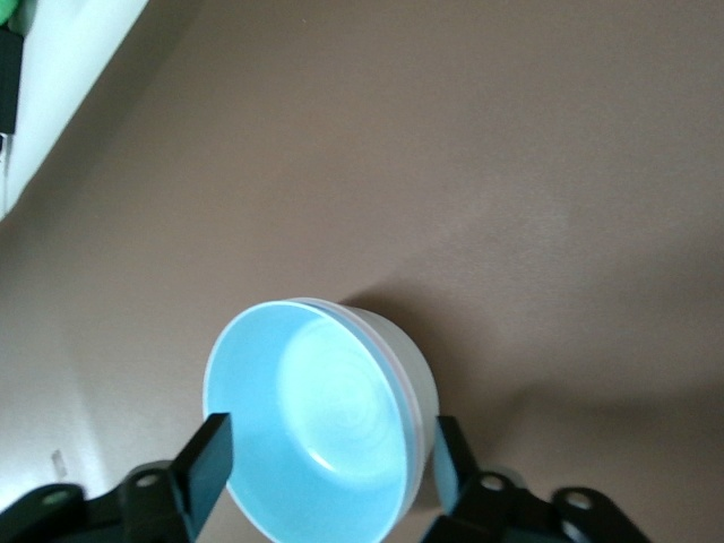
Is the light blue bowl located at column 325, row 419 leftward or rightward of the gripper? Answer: left
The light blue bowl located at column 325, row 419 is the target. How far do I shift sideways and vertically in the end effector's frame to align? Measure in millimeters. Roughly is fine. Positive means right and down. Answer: (-11, 34)
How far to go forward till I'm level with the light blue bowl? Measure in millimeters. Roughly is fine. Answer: 84
